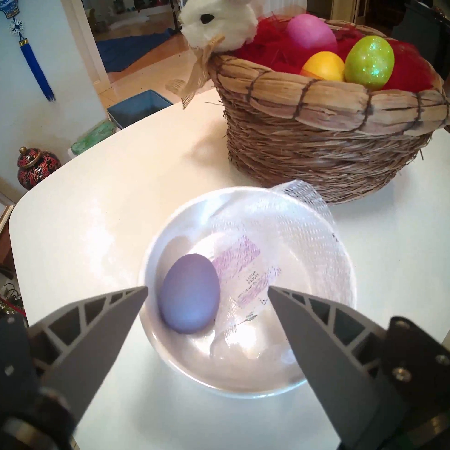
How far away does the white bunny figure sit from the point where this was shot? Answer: 14.3 centimetres from the camera.
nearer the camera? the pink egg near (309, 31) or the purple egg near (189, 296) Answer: The purple egg is in front.
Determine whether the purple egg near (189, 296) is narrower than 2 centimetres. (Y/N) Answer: N.
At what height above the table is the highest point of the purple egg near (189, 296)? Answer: It reaches 4.8 centimetres.
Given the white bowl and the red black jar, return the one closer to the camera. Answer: Closer: the white bowl
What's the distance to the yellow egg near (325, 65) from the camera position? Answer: Maybe 14.8 centimetres.
